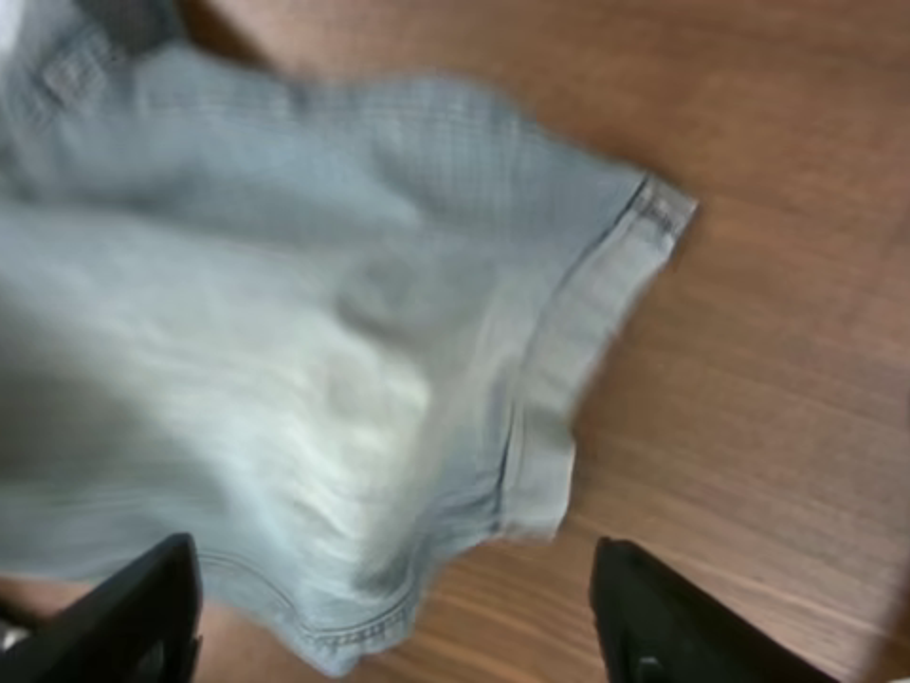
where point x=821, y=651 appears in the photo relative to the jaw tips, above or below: Below.
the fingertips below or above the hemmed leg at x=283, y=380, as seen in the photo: Below.
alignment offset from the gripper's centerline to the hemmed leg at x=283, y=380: 0.067 meters left, 0.082 meters down.
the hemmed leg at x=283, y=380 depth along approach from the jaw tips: 0.213 meters.
